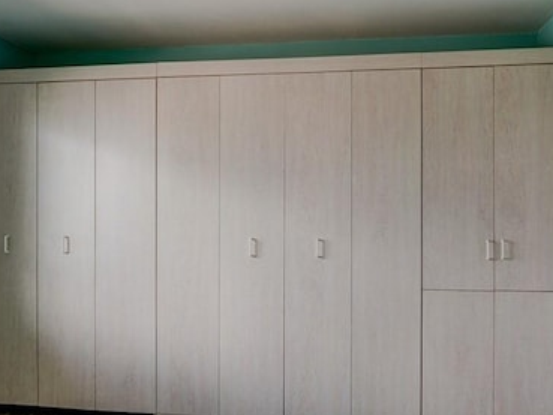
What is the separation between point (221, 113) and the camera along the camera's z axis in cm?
297

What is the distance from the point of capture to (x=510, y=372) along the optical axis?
264cm

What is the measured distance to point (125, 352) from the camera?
308 centimetres

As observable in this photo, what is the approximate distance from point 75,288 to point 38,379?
2.15 ft

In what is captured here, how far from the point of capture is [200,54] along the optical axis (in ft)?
11.7

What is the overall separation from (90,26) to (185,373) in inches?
90.2

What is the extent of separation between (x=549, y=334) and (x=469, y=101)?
1399 millimetres

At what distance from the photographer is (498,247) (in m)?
2.65

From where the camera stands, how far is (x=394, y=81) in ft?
9.10

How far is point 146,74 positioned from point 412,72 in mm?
1640

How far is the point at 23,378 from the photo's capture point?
3.21 m

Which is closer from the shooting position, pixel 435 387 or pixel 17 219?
pixel 435 387

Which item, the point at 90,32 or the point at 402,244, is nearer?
the point at 402,244

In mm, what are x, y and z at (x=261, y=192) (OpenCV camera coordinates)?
(-85, -91, 2913)

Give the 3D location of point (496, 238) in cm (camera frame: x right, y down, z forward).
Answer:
(126, 18, 265)

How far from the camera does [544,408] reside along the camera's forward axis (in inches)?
103

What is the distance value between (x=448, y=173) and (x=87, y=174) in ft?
7.30

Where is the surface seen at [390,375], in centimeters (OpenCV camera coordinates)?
(67, 99, 277)

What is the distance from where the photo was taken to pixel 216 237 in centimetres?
297

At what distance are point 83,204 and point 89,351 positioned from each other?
937 millimetres
